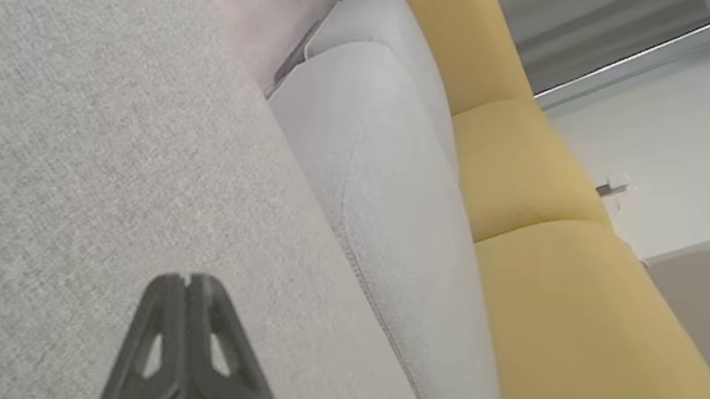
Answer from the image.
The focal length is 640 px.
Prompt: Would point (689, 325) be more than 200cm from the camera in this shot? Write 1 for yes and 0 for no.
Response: 0

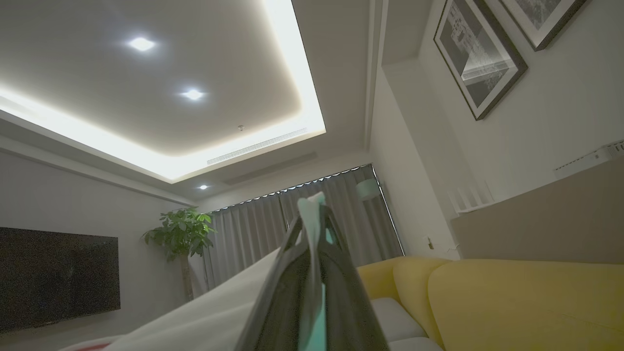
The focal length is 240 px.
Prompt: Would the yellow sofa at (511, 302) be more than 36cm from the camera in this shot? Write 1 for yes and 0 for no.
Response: 1

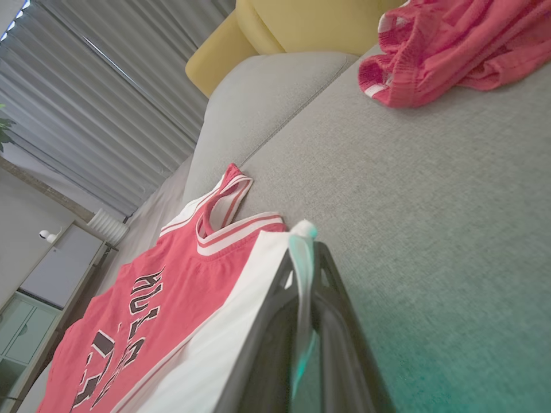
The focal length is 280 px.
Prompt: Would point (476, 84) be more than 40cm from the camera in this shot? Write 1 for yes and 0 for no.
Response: 0

